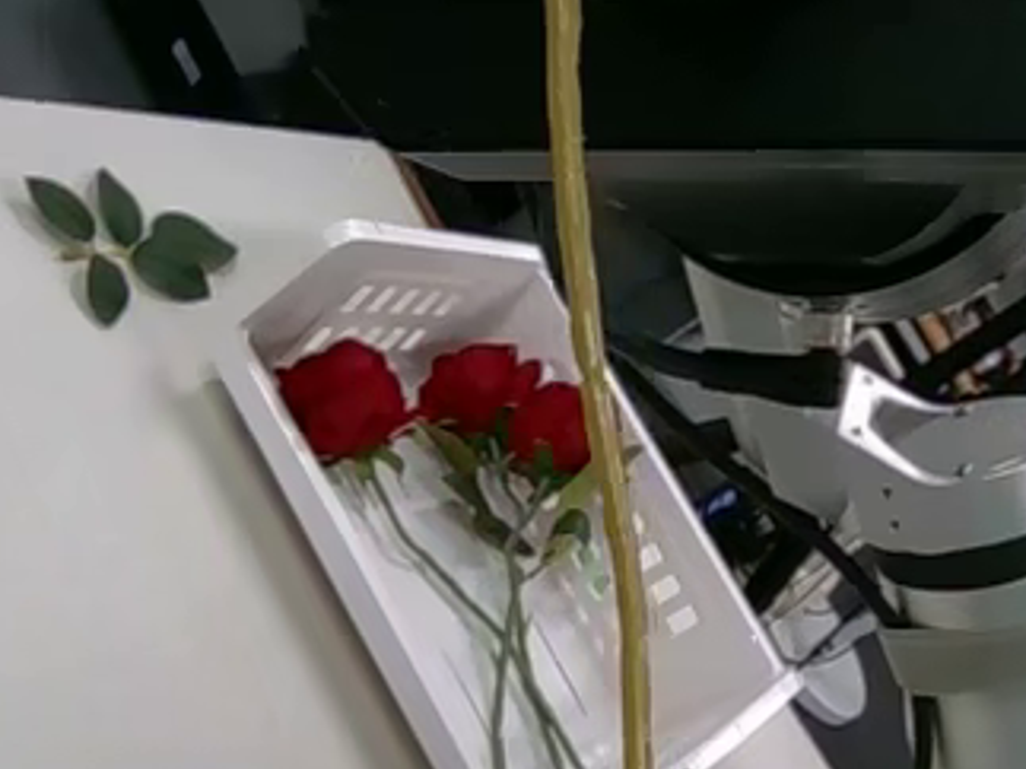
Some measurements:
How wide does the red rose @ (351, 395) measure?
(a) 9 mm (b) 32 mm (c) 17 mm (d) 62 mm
d
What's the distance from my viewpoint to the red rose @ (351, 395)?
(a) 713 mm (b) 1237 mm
a
